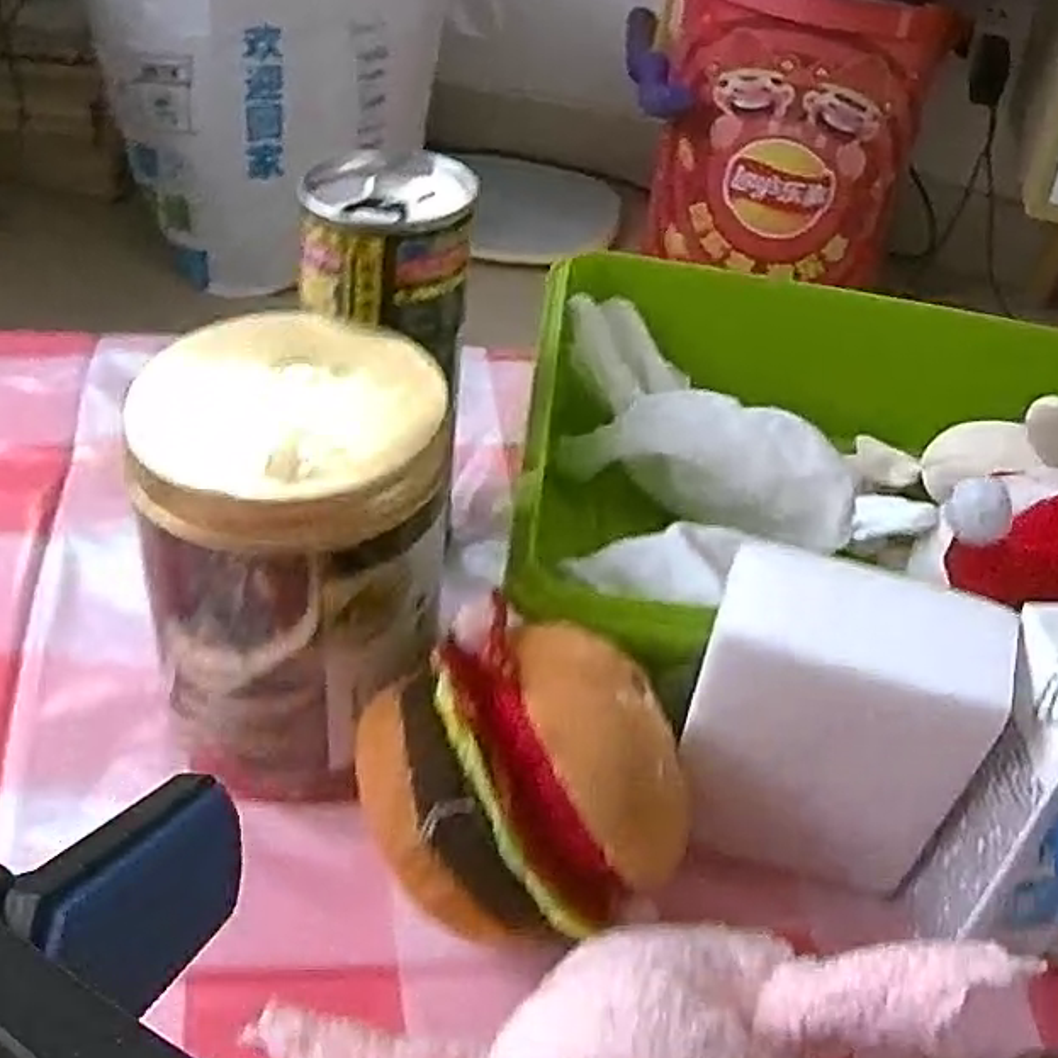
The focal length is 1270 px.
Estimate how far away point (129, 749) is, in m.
0.339
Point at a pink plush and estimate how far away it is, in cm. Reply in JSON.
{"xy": [663, 1036], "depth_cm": 23.8}
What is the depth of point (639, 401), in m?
0.451
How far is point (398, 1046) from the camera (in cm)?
26.0
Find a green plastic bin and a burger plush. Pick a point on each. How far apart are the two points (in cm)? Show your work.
Green plastic bin: pixel (890, 369), depth ≈ 50.3 cm
Burger plush: pixel (522, 790), depth ≈ 27.1 cm
Offset in the image plane ≈ 17.0 cm
Depth offset = 50.3 - 27.1 = 23.2 cm
Total distance = √(offset in the image plane² + depth offset²) = √(17.0² + 23.2²) = 28.8 cm
